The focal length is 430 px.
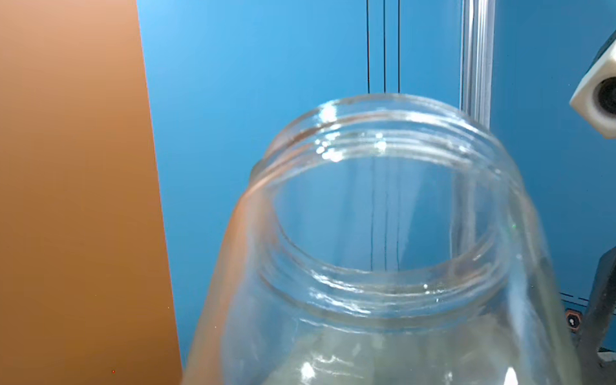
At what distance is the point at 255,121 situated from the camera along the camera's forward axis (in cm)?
54.8

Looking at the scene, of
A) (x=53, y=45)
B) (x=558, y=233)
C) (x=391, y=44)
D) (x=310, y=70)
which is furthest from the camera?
(x=558, y=233)

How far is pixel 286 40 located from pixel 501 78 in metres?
0.44

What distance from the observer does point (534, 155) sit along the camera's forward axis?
74.4cm

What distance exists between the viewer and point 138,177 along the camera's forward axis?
0.47 meters

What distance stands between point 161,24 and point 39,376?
331 mm

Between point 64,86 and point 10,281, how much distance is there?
0.537ft

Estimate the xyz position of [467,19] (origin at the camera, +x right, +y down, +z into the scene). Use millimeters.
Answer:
(297, -299, 779)

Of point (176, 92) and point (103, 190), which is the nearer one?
point (103, 190)

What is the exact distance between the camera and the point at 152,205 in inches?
19.03

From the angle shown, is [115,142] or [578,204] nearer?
[115,142]

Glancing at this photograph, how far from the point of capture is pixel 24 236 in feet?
1.38

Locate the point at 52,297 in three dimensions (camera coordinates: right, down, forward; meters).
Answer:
(-0.226, 0.092, 0.437)

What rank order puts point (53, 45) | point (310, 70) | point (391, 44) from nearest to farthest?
point (53, 45), point (310, 70), point (391, 44)

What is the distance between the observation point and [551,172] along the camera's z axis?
72.1 cm

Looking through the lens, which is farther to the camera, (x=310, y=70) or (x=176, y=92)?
(x=310, y=70)

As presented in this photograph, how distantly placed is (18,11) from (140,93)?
10.3cm

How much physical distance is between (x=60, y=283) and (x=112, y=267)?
43 mm

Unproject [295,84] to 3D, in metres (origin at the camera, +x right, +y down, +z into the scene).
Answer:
(-0.011, -0.129, 0.577)

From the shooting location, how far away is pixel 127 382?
0.48 meters

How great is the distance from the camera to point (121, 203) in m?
0.47

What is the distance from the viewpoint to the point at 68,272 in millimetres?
444

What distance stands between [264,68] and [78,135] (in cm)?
20.9
